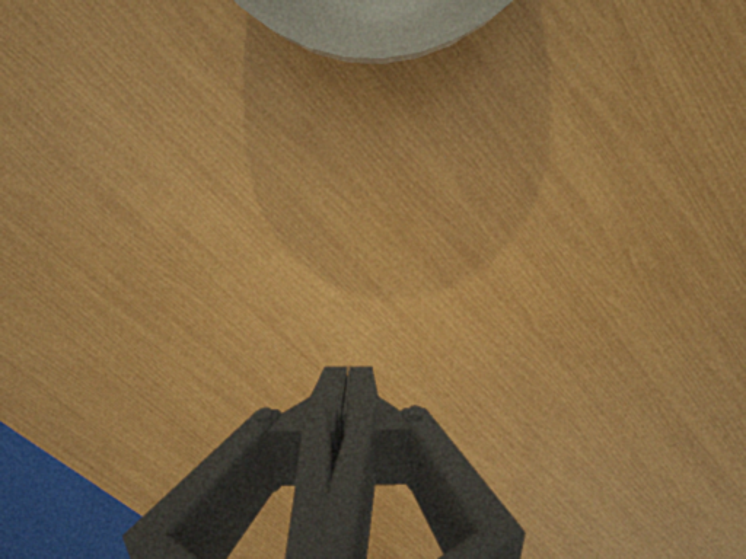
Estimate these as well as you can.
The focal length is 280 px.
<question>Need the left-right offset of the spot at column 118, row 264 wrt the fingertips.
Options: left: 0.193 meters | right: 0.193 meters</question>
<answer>left: 0.193 meters</answer>
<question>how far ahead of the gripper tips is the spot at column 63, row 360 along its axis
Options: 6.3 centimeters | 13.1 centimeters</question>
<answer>13.1 centimeters</answer>
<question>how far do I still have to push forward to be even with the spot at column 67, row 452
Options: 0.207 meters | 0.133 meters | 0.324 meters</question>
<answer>0.133 meters</answer>
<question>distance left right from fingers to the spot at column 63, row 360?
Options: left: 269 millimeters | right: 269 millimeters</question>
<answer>left: 269 millimeters</answer>
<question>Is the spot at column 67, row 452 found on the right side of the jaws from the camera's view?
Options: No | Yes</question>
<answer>No</answer>
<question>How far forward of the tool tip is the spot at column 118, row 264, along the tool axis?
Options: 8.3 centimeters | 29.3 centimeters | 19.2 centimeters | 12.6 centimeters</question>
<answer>12.6 centimeters</answer>
